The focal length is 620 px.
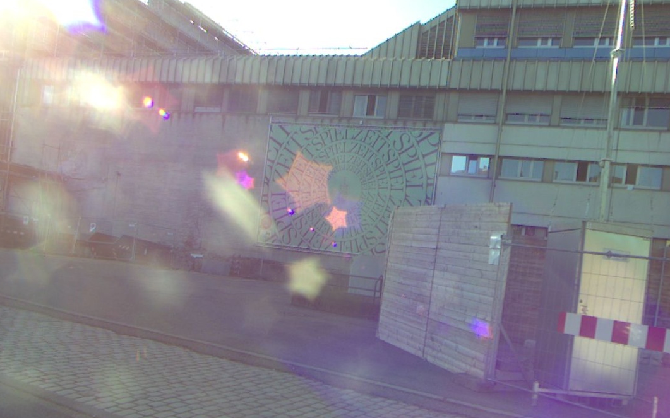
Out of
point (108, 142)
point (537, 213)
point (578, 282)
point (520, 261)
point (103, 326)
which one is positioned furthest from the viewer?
point (108, 142)

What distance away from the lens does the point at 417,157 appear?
1199 inches

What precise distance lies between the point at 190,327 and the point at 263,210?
890 inches

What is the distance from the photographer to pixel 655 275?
13303mm

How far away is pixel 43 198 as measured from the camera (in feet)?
132

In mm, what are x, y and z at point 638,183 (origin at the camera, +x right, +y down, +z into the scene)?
(13169, -1099, 26446)

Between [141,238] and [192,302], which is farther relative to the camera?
[141,238]

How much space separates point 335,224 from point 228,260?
558 centimetres

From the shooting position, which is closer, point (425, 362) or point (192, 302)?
point (425, 362)

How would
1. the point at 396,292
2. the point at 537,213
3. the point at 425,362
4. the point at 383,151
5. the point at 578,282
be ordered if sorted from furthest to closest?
the point at 383,151 → the point at 537,213 → the point at 396,292 → the point at 425,362 → the point at 578,282

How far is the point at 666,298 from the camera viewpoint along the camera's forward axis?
13.2m

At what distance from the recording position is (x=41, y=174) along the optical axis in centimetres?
4042

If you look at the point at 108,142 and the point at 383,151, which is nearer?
the point at 383,151

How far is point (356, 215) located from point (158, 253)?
34.5 feet

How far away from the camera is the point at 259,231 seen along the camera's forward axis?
95.0 ft

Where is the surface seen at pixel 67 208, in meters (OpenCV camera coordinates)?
(-16.12, 0.10, 39.36)

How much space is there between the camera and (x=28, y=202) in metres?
40.5

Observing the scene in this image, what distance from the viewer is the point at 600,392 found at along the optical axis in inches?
283

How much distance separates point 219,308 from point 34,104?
109 feet

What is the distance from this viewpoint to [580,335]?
7190 mm

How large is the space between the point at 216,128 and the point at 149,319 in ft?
82.1

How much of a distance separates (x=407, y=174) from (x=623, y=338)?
78.3 feet

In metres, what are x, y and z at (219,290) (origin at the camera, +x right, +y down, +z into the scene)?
(-3.61, 2.51, 19.76)
